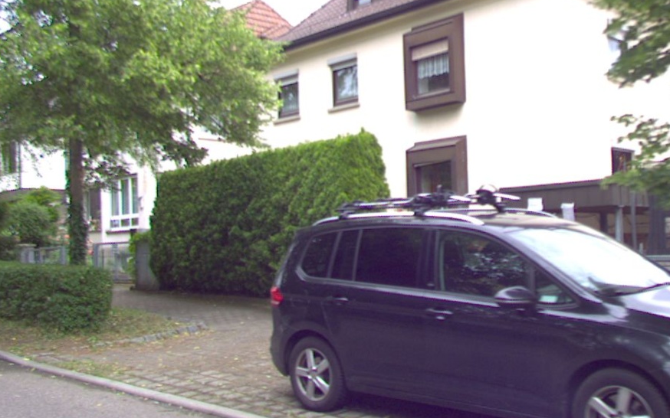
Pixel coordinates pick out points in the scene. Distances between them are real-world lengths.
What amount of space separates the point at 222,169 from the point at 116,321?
4617 millimetres

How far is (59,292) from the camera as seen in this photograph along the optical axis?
11.2m

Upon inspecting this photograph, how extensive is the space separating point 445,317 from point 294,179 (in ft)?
29.1

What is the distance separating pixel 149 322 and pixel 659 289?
30.3 ft

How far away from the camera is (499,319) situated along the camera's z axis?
509 cm

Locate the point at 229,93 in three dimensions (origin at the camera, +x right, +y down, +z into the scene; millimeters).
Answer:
(-1533, -1682, 11721)

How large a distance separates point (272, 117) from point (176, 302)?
6.22 m

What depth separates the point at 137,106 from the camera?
1164 centimetres

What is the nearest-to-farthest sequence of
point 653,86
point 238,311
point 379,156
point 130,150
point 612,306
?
1. point 612,306
2. point 379,156
3. point 238,311
4. point 653,86
5. point 130,150

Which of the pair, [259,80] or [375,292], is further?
[259,80]

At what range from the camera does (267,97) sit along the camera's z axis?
37.9 ft

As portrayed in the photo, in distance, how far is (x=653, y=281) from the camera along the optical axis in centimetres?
511

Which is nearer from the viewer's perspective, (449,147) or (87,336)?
(87,336)

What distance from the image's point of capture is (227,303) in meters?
15.9

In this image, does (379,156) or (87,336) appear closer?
(87,336)

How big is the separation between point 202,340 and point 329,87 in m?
11.7

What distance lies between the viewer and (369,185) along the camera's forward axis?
1317 centimetres

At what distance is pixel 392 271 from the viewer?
6357mm

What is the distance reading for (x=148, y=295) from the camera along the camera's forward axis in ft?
59.0

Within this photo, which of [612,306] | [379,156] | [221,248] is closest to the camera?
[612,306]

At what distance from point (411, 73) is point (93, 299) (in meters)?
10.1

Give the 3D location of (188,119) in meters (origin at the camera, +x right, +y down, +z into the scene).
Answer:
(-2.37, -1.43, 13.02)

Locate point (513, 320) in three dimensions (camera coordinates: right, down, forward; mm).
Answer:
(1194, 722, 4989)
